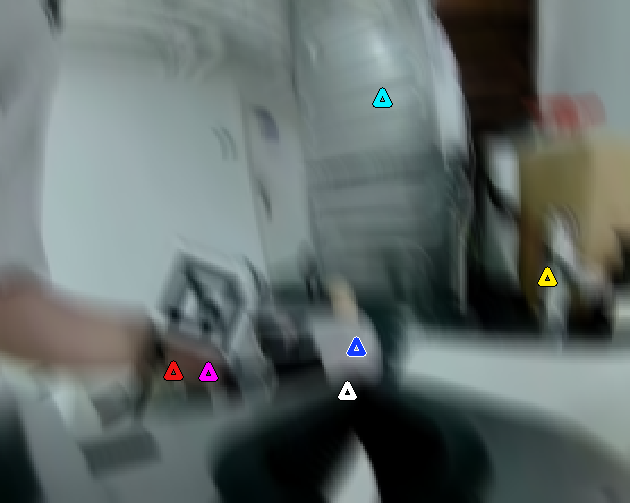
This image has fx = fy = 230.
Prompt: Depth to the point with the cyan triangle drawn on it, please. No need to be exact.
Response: 0.58 metres.

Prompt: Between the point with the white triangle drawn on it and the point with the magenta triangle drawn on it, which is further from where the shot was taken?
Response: The point with the magenta triangle drawn on it.

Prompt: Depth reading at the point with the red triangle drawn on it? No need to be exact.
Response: 0.20 metres.

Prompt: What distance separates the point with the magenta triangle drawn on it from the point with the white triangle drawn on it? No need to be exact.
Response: 0.17 metres.

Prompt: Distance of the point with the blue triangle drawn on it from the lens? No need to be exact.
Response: 0.25 metres.

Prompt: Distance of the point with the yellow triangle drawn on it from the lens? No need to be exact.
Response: 0.23 metres.

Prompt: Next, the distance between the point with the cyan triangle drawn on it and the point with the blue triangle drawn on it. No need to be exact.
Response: 0.67 metres.

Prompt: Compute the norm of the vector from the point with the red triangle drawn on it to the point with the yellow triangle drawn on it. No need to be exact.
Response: 0.49 metres.

